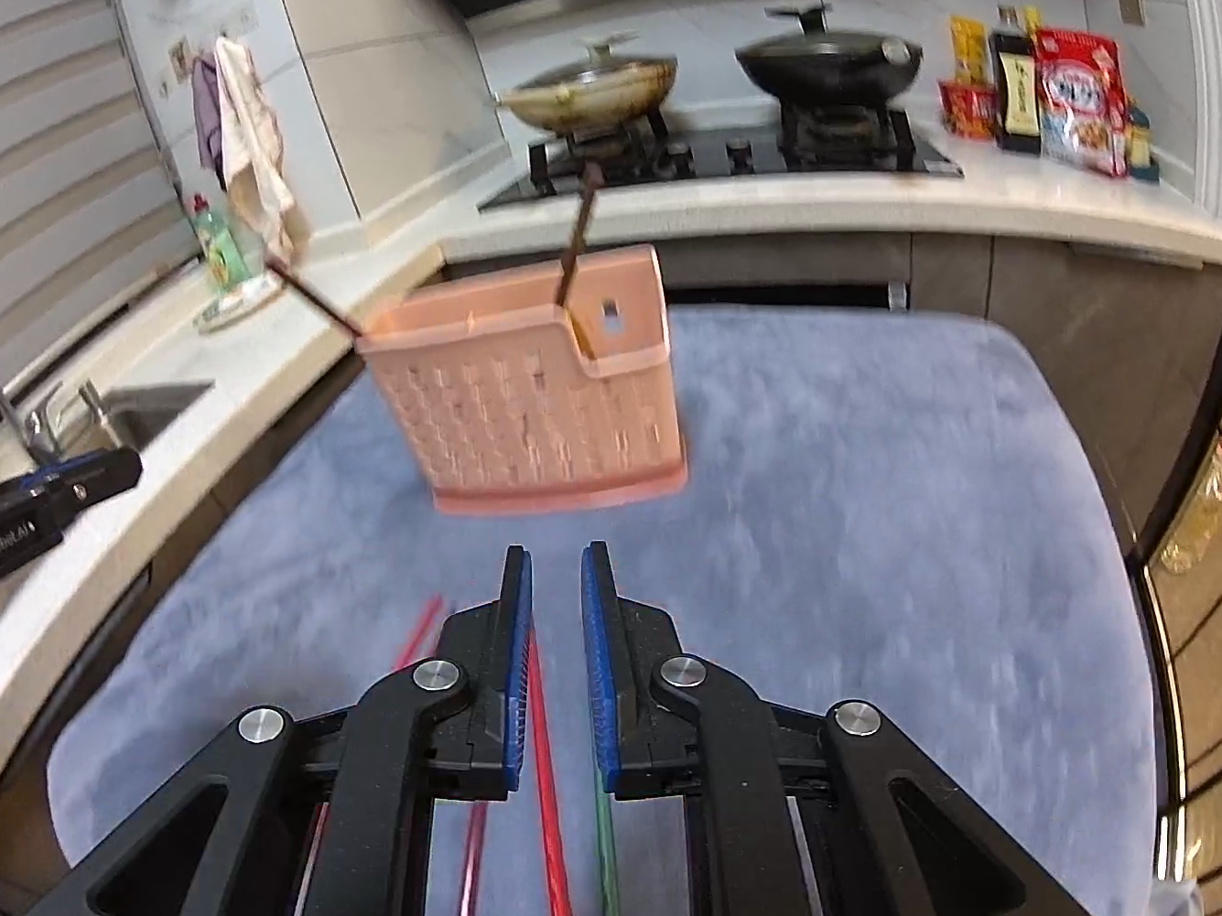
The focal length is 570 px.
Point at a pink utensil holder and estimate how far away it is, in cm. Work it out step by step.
Location: (512, 423)
Edge pixels: (502, 273), (546, 511)
Size in the image = √((546 - 502)² + (511 - 273)²) = 242 px
Real size ≈ 16.2 cm
Depth = focal length · real size / size in the image = 570 · 16.2 / 242 = 38.2 cm
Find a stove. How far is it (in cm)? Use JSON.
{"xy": [643, 150], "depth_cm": 91.6}
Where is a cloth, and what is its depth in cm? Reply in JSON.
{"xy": [253, 145], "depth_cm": 77.9}
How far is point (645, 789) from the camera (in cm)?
6.5
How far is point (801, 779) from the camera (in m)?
0.064
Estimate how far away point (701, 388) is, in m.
0.455
